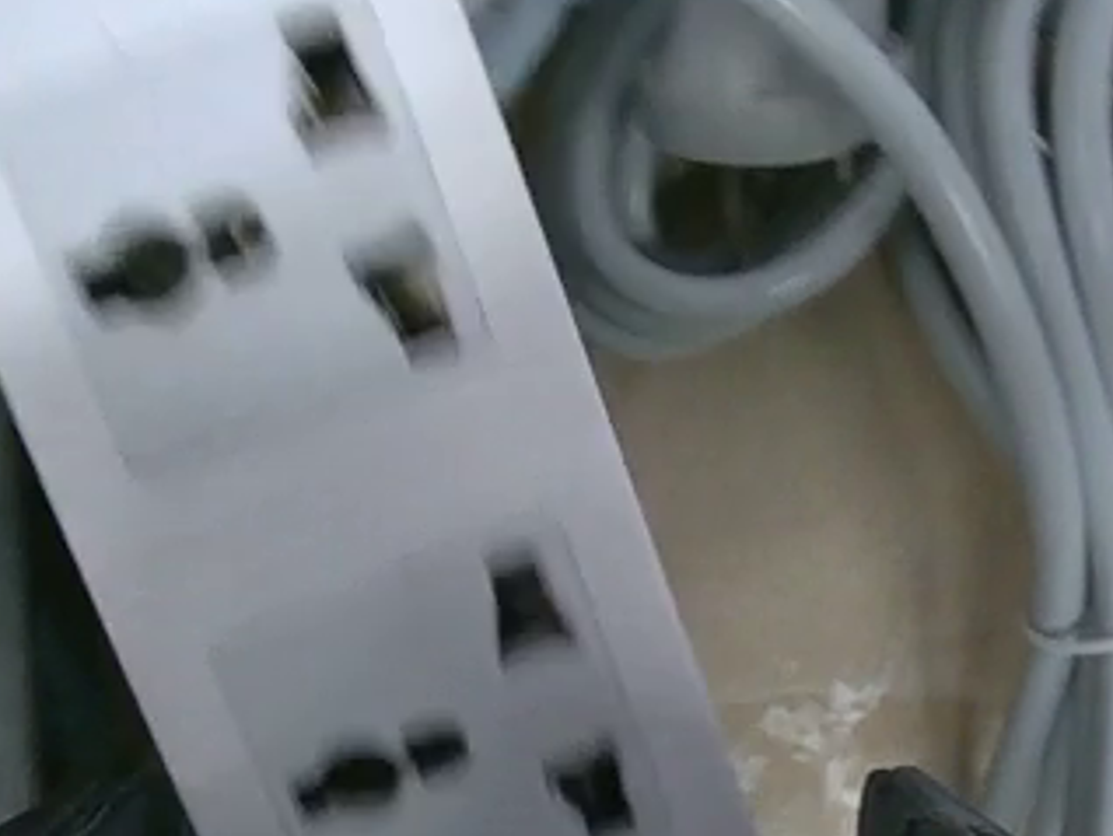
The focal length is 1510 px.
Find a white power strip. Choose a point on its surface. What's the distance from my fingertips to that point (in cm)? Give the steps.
Where the fingertips would meet: pixel (510, 804), depth ≈ 14.8 cm
White power strip: pixel (169, 47), depth ≈ 12.5 cm
Ahead = object depth - fingertip depth = 12.5 - 14.8 = -2.3 cm
Right of the fingertips ≈ -2.7 cm
Down from the fingertips ≈ -6.7 cm
Distance = √(ahead² + right² + down²) = √((-2.3)² + (-2.7)² + (-6.7)²) = 7.6 cm
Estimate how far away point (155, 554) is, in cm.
13.0
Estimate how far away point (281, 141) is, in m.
0.126
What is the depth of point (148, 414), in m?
0.128
